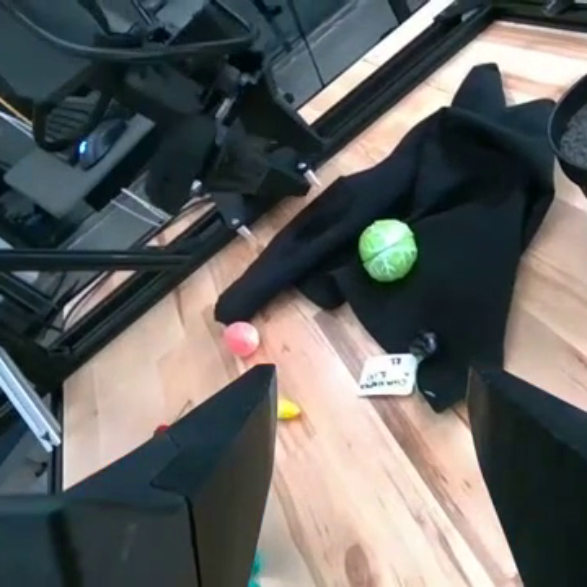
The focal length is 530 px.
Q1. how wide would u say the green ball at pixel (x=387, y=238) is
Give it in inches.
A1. Best guess: 1.9 inches.

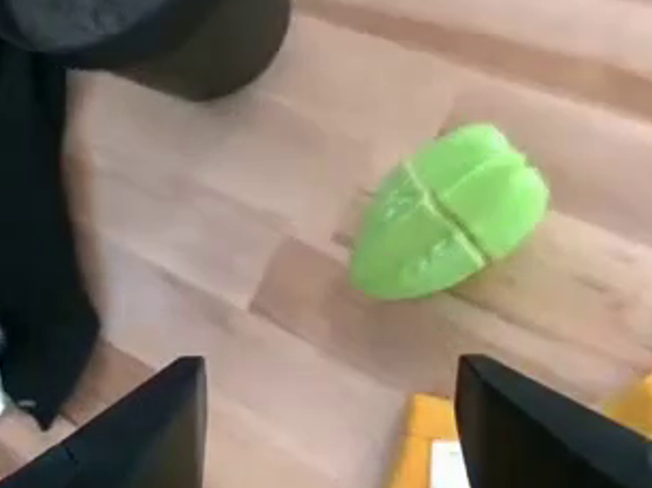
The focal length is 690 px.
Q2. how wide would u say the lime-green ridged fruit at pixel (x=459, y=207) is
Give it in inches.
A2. Best guess: 1.9 inches.

